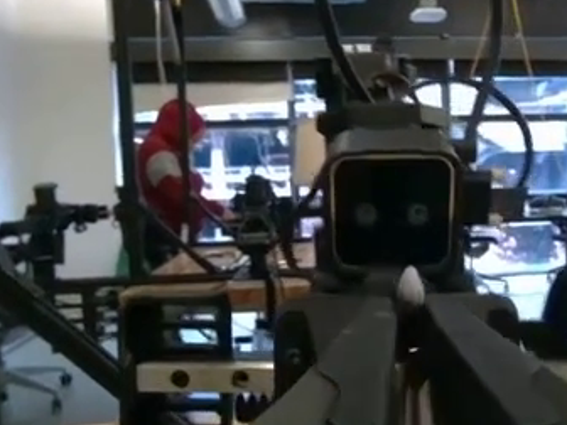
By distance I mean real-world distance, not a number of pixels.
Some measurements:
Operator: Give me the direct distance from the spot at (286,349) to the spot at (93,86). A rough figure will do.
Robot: 14 feet
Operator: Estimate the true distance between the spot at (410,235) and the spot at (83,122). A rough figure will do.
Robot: 13 feet
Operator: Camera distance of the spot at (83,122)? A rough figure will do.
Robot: 13 feet
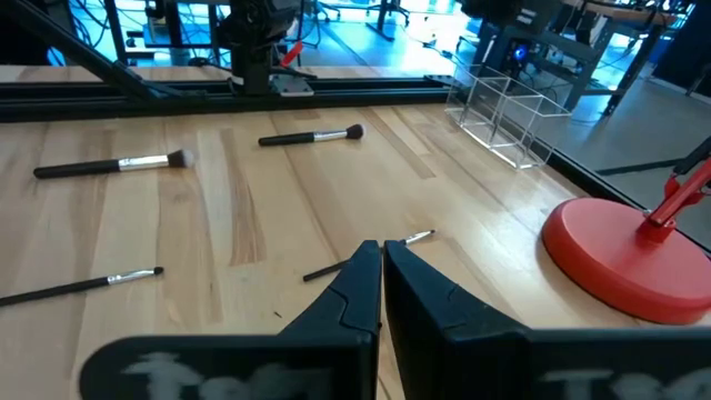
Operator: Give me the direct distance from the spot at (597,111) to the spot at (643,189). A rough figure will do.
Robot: 4 feet
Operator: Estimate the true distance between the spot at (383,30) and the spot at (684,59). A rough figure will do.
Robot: 11 feet
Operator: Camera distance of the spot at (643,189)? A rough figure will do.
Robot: 7 feet
